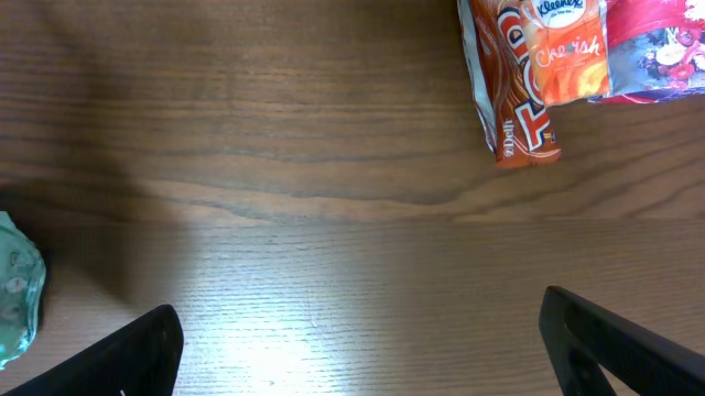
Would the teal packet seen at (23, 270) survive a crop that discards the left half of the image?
no
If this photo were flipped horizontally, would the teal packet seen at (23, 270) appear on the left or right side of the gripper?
right
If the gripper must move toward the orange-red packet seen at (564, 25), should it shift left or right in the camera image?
right
